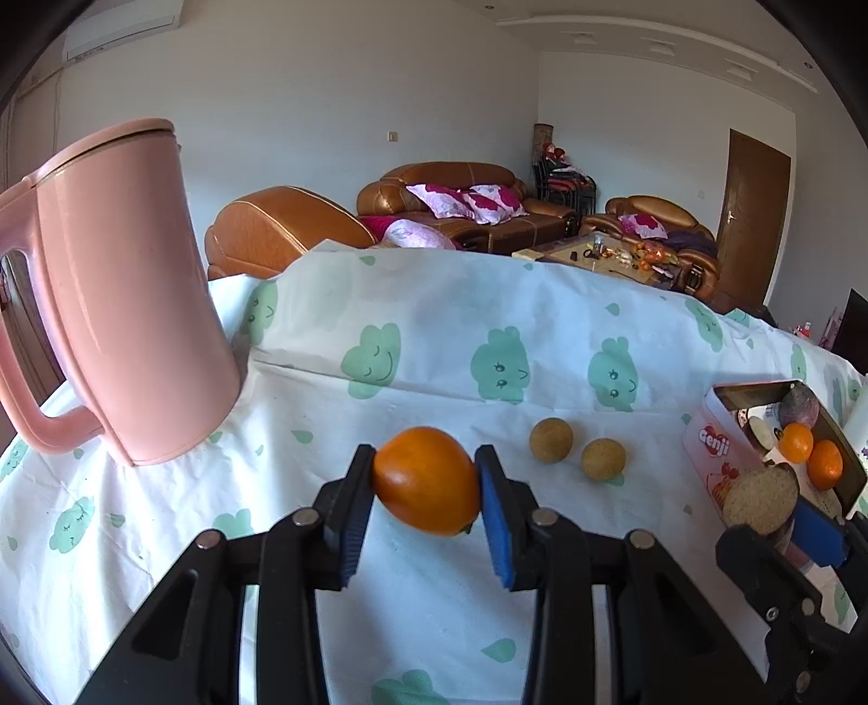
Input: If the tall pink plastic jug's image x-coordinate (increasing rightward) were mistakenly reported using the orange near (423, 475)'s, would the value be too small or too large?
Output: too large
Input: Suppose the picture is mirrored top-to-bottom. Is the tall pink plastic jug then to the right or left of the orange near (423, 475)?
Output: left
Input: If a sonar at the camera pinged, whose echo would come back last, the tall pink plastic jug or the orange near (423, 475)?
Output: the tall pink plastic jug
